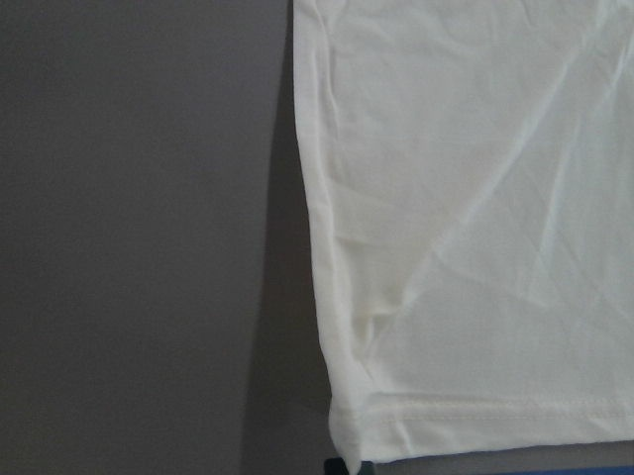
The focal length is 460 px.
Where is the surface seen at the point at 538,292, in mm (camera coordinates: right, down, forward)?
(105, 25, 219)

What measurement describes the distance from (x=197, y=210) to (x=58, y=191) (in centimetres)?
5.1

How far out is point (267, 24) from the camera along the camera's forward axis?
19.4 centimetres

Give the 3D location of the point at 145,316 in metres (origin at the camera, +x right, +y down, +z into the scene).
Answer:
(-0.066, 0.029, 0.177)

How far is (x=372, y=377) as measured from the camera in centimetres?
19.5

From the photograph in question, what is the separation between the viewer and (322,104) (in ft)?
0.65

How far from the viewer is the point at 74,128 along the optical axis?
0.17 metres

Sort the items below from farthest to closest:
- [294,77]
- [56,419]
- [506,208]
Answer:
[506,208], [294,77], [56,419]

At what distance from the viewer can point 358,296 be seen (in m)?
0.20

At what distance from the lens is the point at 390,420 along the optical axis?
0.20 metres

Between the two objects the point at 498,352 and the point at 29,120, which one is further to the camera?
the point at 498,352

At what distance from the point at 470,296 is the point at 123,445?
0.16m

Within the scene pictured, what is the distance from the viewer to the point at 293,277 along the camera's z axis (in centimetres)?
19.2

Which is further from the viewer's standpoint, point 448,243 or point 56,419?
point 448,243

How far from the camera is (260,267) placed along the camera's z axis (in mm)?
188

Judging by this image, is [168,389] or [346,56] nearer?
[168,389]

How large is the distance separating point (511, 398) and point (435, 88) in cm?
14.7

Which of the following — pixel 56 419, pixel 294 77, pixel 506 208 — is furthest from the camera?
pixel 506 208

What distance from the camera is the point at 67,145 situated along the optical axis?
0.570 ft

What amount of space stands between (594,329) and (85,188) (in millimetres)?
238

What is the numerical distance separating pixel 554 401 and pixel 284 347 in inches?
5.21

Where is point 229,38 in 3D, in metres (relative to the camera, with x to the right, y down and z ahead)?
(-0.036, -0.084, 0.190)
